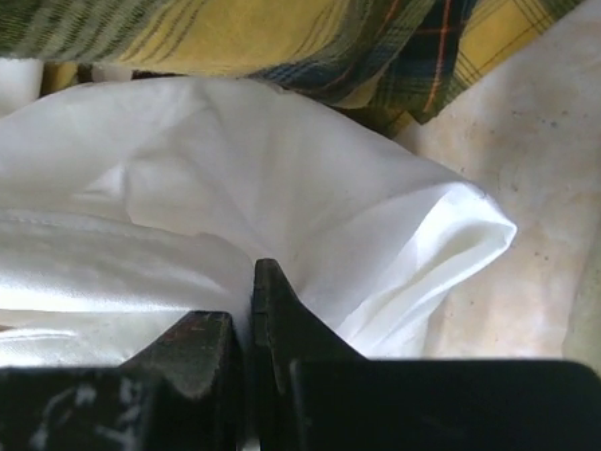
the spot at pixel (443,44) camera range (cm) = 26.1
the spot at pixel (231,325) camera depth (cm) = 9.9
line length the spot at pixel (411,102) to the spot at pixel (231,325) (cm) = 21.3
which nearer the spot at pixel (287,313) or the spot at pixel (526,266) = spot at pixel (287,313)
